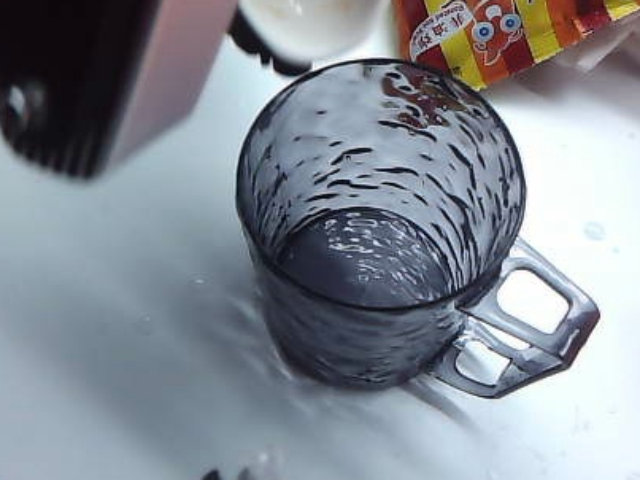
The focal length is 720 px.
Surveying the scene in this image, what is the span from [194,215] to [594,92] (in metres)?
0.181

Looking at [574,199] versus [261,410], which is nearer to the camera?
[261,410]

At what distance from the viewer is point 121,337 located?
0.901 feet

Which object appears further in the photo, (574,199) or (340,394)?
(574,199)

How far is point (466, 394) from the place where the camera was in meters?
0.266

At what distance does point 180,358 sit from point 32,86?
0.182 meters

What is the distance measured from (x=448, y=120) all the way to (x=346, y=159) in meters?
0.046

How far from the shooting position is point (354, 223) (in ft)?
0.921

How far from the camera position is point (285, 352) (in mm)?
271

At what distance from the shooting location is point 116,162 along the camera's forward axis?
4.58 inches

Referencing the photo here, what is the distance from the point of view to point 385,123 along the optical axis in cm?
23.1

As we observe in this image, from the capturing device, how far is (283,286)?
7.23 inches

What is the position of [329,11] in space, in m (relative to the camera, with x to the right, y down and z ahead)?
(0.002, -0.051, 0.159)

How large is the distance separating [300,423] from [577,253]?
126mm

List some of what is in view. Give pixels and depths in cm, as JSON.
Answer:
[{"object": "cup", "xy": [385, 234], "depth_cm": 28.0}]

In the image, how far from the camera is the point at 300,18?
158 mm

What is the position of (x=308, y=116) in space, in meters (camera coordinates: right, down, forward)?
(-0.003, -0.038, 0.220)

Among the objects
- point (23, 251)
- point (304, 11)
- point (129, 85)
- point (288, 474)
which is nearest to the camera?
point (129, 85)
